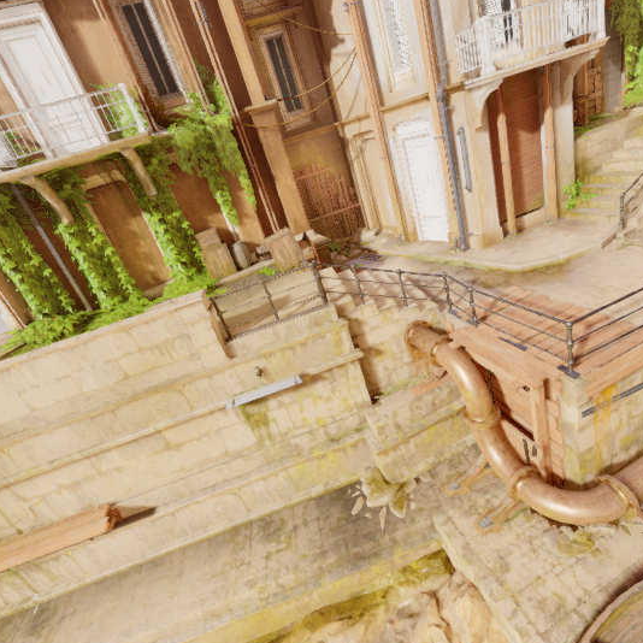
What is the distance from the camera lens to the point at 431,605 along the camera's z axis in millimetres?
7893

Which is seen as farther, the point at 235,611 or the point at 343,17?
the point at 343,17

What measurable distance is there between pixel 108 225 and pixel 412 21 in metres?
10.4

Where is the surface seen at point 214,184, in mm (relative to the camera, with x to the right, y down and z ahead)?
(-3258, -4248, 11904)

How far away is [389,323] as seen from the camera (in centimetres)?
891

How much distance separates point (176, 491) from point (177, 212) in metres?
7.81

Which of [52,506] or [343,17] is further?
[343,17]

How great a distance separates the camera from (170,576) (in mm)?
9282

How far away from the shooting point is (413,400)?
30.1 feet

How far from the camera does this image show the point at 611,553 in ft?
22.2

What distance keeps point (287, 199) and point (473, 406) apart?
8874 mm

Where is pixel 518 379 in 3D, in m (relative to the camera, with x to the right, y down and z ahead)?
(3.34, 0.97, 6.40)

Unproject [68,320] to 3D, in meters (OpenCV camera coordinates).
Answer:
(-7.22, -0.05, 11.45)

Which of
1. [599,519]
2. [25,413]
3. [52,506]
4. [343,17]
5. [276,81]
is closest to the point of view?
[599,519]

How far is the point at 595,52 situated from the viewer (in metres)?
8.81

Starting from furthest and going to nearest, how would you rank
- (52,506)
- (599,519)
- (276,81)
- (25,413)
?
(276,81), (52,506), (25,413), (599,519)

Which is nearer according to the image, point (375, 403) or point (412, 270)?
point (375, 403)

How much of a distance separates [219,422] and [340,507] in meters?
3.51

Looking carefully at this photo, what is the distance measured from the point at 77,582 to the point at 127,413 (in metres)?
4.69

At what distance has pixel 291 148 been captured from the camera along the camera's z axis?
13975 mm

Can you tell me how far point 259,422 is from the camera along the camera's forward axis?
9.13m

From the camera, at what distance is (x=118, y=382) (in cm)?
833

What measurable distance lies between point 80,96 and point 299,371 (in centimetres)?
818
